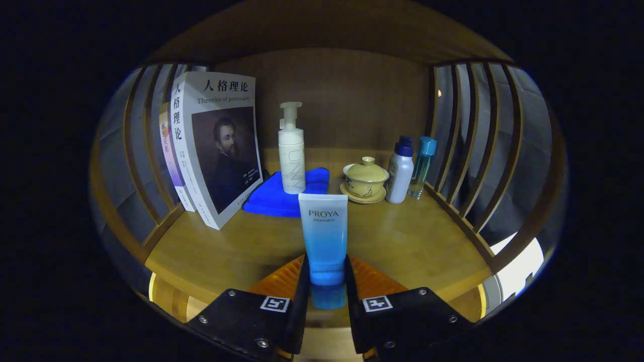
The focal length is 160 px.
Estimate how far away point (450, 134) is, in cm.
23.7
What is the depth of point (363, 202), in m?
0.276
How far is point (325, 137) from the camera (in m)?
0.337
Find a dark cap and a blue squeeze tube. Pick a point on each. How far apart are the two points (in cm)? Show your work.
Dark cap: at (404, 148), depth ≈ 23.7 cm
Blue squeeze tube: at (324, 241), depth ≈ 12.2 cm
Gap across the image ≈ 17.4 cm
Depth gap = 23.7 − 12.2 = 11.5 cm
Distance = √(gap across the image² + depth gap²) = √(17.4² + 11.5²) = 20.9 cm
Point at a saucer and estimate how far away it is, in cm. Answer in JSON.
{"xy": [363, 200], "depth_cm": 27.3}
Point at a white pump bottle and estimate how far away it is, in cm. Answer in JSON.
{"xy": [292, 153], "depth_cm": 24.8}
